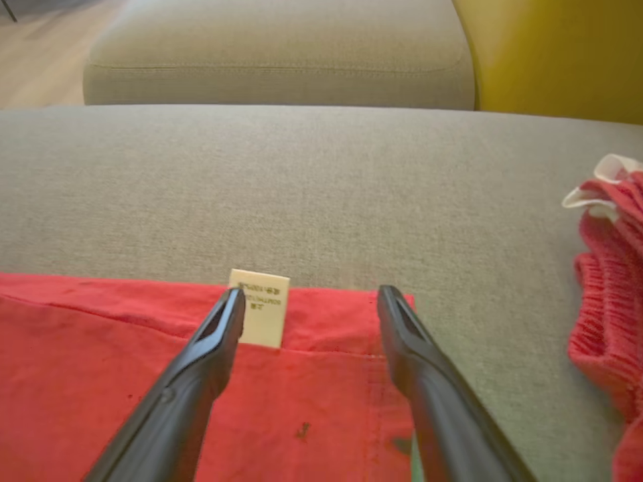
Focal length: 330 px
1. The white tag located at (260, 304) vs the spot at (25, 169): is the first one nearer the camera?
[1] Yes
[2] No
[1] Yes
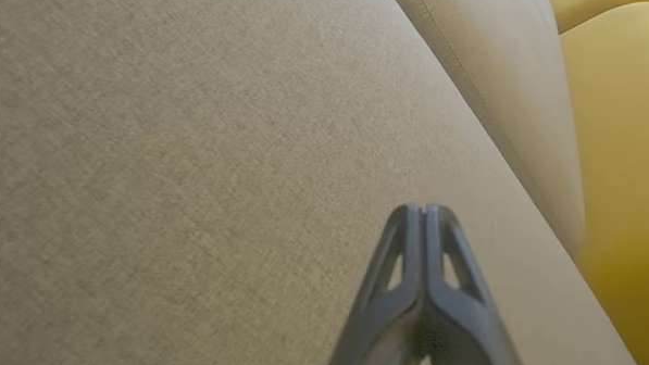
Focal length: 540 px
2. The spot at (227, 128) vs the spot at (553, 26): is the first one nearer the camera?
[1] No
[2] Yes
[2] Yes
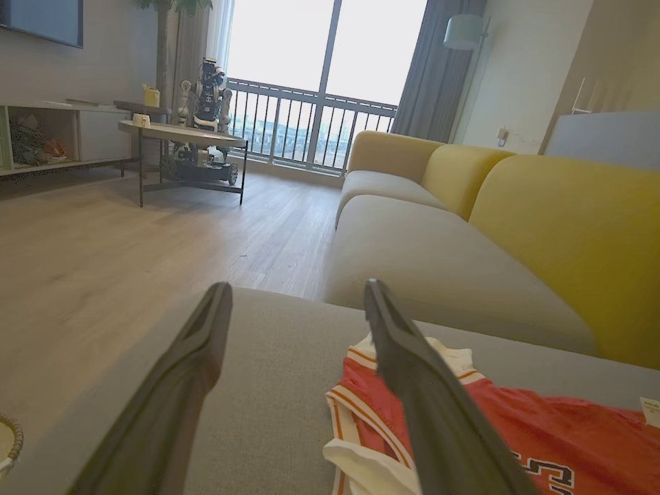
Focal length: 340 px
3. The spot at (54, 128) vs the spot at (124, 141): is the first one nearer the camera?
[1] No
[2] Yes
[2] Yes
